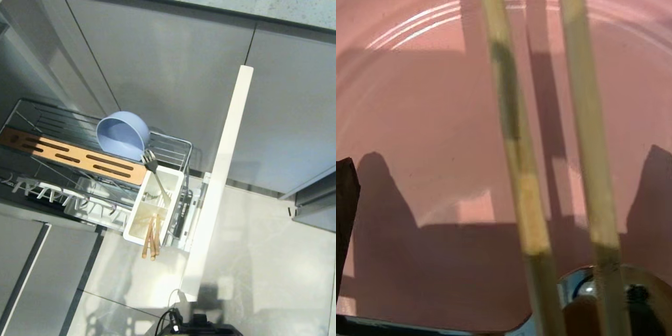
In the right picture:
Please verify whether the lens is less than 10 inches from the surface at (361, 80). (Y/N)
Y
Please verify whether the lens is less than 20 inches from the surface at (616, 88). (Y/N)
Y
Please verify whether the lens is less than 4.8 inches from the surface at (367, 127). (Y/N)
N
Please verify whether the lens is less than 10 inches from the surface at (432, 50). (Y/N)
Y
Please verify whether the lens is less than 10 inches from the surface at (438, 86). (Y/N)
Y
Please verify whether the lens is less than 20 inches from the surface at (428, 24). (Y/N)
Y
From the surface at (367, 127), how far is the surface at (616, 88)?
approximately 4 inches
